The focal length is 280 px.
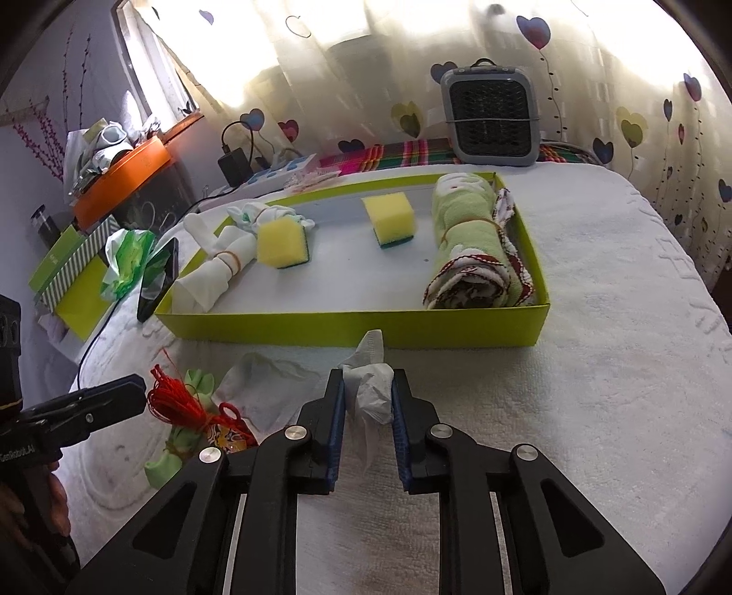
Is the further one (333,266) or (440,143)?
(440,143)

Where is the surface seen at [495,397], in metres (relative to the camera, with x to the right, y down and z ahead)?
(0.064, 0.044, 0.121)

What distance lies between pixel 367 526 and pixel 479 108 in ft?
1.269

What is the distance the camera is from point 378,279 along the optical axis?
0.191 m

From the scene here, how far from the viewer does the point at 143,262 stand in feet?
1.196

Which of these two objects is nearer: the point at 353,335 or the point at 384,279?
the point at 353,335

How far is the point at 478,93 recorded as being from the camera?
236 millimetres

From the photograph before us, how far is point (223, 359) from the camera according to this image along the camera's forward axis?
186 mm

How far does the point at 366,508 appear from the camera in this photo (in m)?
0.103

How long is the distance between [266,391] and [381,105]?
1.534 feet

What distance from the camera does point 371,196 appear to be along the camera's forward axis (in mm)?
239

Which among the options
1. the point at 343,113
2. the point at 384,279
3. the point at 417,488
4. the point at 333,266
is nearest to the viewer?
the point at 417,488

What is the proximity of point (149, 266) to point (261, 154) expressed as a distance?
29.8 centimetres

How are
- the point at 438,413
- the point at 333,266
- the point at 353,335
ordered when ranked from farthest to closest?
1. the point at 333,266
2. the point at 353,335
3. the point at 438,413

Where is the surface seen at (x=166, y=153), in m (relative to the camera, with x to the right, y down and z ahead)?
(-0.460, -0.359, 0.462)

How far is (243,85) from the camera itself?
35.9 cm

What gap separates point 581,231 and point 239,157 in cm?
52.8

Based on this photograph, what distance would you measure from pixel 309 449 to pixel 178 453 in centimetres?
11.9

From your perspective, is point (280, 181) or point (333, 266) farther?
point (280, 181)

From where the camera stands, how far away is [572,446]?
91 mm

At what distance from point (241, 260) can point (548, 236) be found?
0.255 meters

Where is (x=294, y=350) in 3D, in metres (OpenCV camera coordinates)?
(-0.044, 0.027, 0.172)

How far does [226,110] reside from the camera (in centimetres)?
38.8
